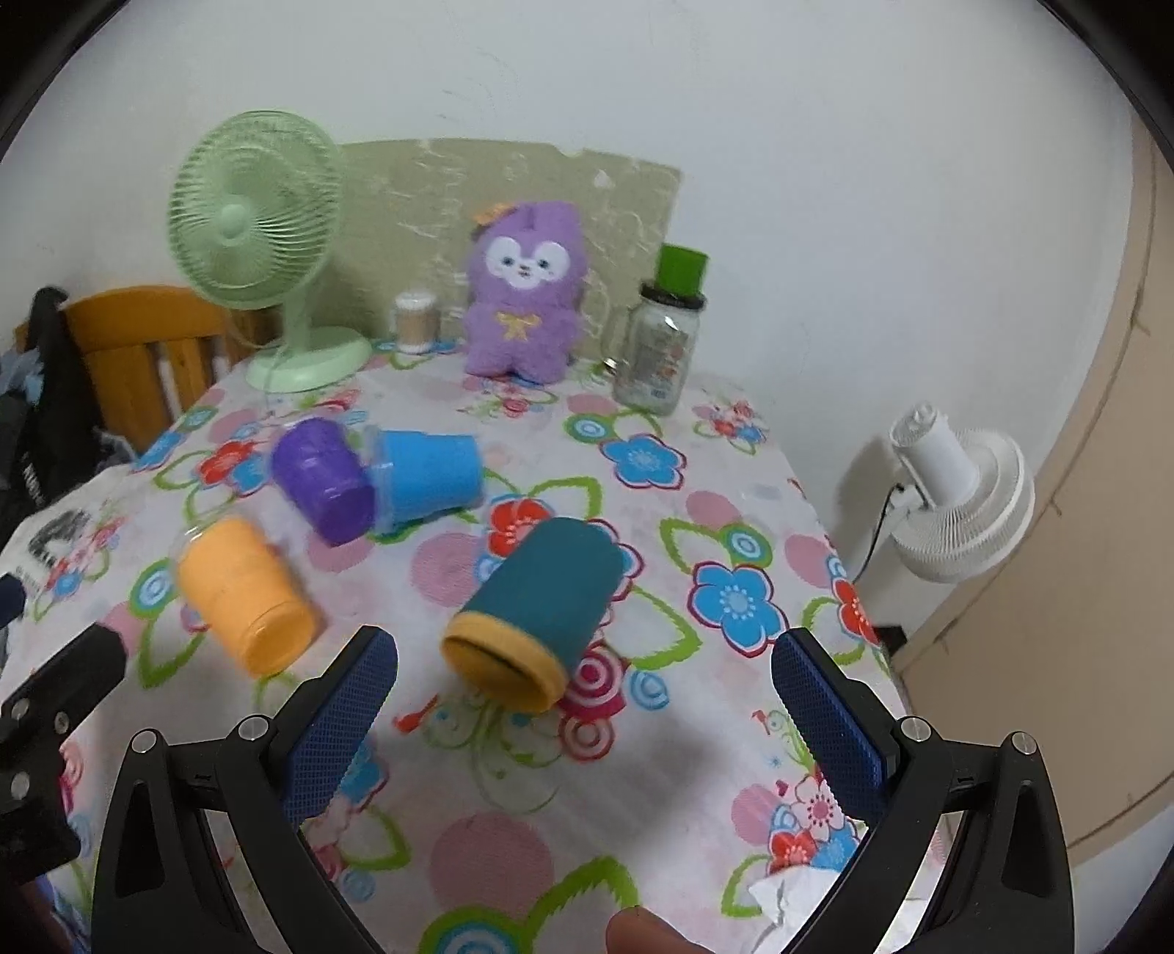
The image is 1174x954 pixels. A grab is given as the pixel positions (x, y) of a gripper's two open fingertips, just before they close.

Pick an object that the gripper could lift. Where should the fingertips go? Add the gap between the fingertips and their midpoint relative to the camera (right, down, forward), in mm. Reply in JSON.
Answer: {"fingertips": [[482, 575], [616, 637]], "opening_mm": 84, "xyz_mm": [-21, 58, 248]}

